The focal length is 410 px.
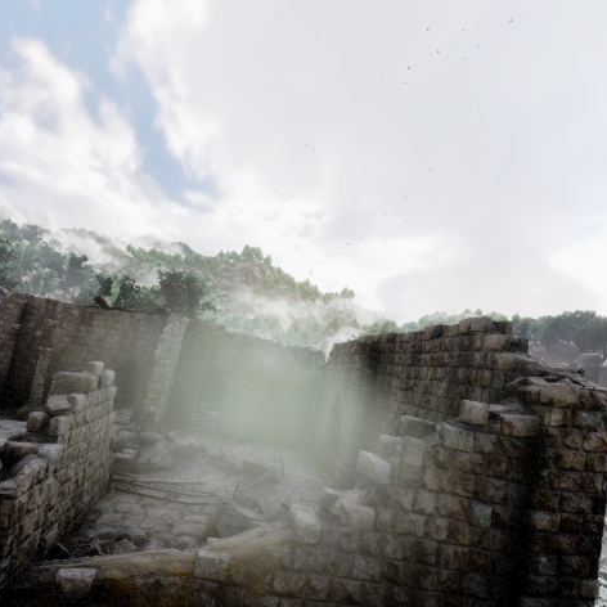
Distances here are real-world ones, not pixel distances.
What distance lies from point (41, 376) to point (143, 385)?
5579mm

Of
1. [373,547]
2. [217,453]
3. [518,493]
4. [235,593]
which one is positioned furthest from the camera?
[217,453]

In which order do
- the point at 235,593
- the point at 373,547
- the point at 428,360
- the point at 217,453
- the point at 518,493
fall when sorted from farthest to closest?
1. the point at 217,453
2. the point at 428,360
3. the point at 518,493
4. the point at 373,547
5. the point at 235,593

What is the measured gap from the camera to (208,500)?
44.7 feet

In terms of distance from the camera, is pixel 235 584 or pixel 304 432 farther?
pixel 304 432

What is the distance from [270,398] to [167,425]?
657 cm

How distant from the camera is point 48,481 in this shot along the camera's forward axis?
22.1 feet

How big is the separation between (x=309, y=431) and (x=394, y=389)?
1270 cm

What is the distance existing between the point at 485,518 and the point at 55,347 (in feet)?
82.4

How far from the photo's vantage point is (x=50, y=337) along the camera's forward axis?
24318 millimetres

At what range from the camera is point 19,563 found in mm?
6129

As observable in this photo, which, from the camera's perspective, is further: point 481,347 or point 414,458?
point 481,347

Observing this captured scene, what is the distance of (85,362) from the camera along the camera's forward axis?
24.5 m

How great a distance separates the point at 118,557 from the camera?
651 centimetres

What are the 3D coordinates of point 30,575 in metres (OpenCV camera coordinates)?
(-4.29, 4.28, 5.99)

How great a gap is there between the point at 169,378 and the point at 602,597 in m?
26.1

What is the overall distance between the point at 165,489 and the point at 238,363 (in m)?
12.8

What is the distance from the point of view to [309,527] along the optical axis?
6.71 m

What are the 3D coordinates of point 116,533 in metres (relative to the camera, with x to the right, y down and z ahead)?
(-4.86, 5.98, 10.08)

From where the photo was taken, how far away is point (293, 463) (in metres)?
21.8

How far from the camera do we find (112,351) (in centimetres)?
2490

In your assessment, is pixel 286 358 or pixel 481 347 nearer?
pixel 481 347

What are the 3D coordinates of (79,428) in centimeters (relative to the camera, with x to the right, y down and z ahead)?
(-520, 293, 912)
